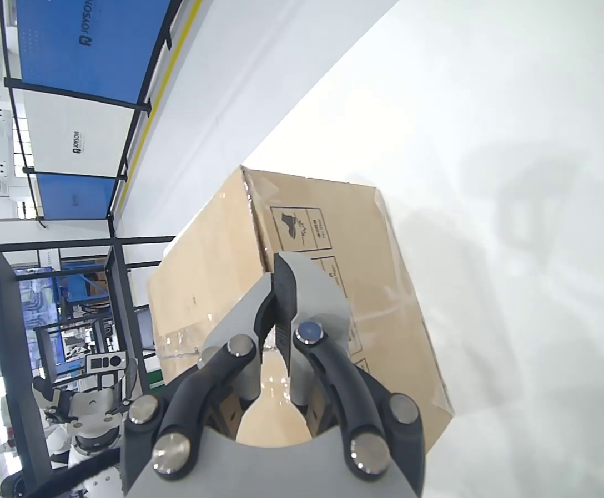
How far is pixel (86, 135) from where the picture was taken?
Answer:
About 258cm.
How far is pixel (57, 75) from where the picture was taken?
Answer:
About 194cm.
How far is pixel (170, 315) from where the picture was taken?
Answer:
About 32cm.
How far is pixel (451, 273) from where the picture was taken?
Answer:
About 24cm.
